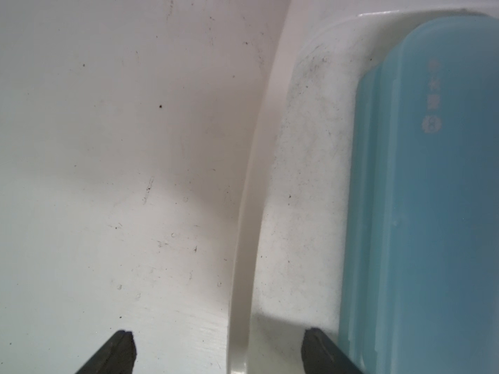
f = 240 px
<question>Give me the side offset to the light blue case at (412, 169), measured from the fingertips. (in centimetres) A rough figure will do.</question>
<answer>From here, 11 centimetres right.</answer>
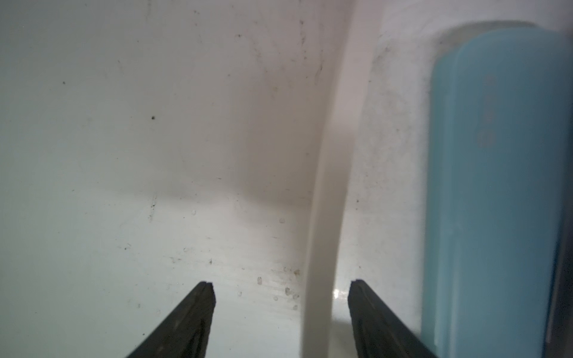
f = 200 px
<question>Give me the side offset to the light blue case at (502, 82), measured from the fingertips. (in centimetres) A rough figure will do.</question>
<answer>From here, 13 centimetres right.</answer>
